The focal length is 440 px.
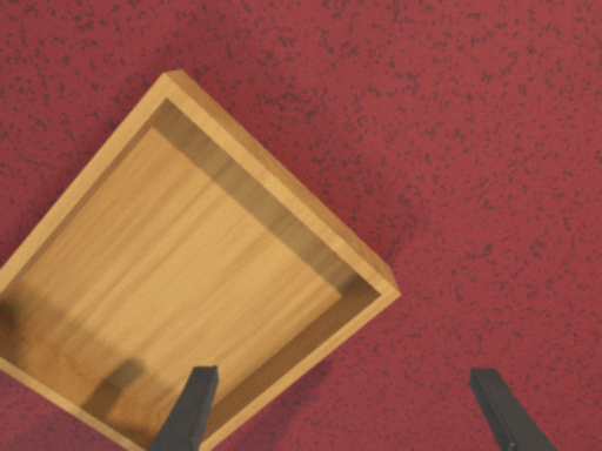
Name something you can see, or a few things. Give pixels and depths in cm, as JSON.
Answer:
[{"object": "tray", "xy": [181, 275], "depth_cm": 22.9}]

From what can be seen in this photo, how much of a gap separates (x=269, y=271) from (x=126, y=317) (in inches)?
3.27

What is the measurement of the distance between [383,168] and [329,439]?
0.175 m

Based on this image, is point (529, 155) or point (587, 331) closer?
point (529, 155)

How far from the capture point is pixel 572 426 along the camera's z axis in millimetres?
273

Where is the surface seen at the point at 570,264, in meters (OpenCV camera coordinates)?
(0.141, 0.021, 0.231)

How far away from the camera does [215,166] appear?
0.682 ft

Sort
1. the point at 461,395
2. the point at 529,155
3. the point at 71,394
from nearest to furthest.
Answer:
the point at 529,155, the point at 71,394, the point at 461,395

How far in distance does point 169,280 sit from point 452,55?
6.82 inches

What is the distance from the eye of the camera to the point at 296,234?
0.221m

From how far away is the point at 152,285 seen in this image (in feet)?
0.760

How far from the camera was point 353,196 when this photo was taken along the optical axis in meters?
0.217

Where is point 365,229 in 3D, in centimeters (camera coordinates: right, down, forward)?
(3.2, 0.2, 22.3)

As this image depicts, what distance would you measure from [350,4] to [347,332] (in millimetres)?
147

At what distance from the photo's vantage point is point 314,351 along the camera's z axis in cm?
21.7

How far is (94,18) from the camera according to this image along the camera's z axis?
0.187 metres

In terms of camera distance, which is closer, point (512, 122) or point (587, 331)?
point (512, 122)

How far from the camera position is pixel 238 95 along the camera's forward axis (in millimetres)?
199
